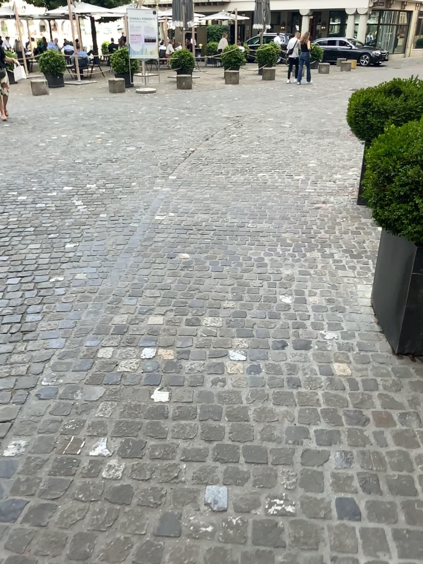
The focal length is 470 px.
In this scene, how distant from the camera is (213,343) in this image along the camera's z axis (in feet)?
8.27

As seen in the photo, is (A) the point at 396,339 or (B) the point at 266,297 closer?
(A) the point at 396,339

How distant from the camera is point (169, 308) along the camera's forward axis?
113 inches

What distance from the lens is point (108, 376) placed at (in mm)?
2273

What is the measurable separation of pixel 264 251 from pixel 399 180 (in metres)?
1.69

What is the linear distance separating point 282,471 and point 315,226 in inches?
107

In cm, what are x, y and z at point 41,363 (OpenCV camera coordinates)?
(-86, 45, 239)

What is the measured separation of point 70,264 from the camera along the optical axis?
139 inches

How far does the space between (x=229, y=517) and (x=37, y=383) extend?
1.16 m

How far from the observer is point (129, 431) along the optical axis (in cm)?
193

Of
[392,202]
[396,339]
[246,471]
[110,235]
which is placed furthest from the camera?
[110,235]

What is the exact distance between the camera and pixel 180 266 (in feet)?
11.3

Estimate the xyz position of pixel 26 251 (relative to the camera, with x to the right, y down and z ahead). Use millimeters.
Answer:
(-1487, -199, 3783)

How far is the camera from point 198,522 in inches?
60.7

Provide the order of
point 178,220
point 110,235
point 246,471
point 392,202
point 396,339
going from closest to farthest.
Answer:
point 246,471
point 392,202
point 396,339
point 110,235
point 178,220

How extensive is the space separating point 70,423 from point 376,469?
1232mm

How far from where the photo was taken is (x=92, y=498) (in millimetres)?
1644

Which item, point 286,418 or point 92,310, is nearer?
point 286,418

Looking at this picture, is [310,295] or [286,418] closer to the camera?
[286,418]

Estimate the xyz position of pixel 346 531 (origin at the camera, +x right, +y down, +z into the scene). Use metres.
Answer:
(0.44, 0.82, 1.51)

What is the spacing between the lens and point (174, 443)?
1.87 m

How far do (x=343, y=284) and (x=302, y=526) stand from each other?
1863 millimetres

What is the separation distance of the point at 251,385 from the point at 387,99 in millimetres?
3284
